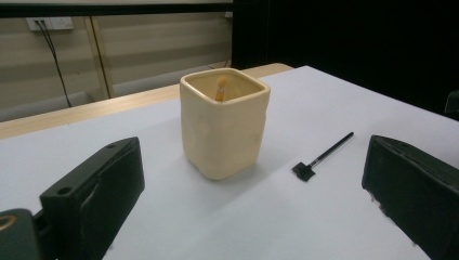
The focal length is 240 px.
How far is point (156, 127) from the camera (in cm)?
37.0
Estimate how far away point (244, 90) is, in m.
0.294
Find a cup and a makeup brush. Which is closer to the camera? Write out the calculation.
Cup: at (222, 124), depth ≈ 23.2 cm
Makeup brush: at (222, 79), depth ≈ 20.1 cm
Compare the depths: 20.1 < 23.2
Closer to the camera: makeup brush
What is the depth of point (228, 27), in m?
1.806
